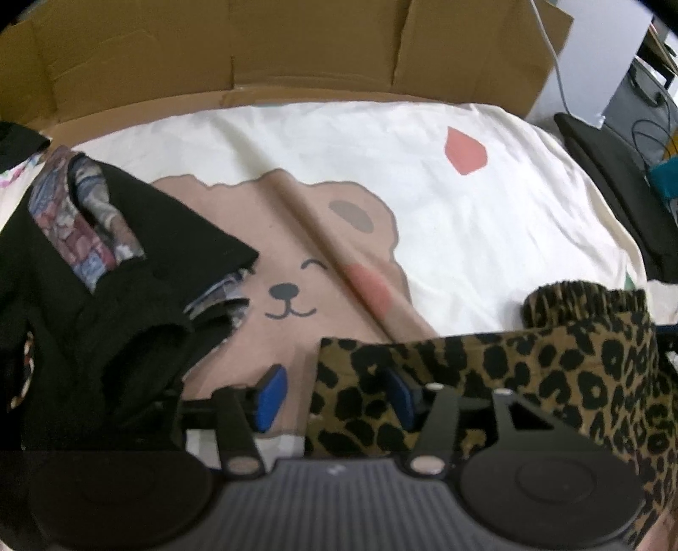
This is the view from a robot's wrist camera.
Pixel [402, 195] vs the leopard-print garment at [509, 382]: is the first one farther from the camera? yes
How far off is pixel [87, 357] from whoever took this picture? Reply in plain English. Pixel [87, 357] lies at roughly 101 millimeters from the camera.
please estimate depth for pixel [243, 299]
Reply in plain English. Pixel [243, 299] is at a depth of 165 millimeters.
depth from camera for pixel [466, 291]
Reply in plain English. The distance from the camera to pixel [466, 291] is 200 millimeters.
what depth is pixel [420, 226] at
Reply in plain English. The z-distance from the camera to pixel [420, 226] is 222 millimeters.
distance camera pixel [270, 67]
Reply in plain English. Seen from the camera, pixel [270, 67] lies at a depth of 315 millimeters.
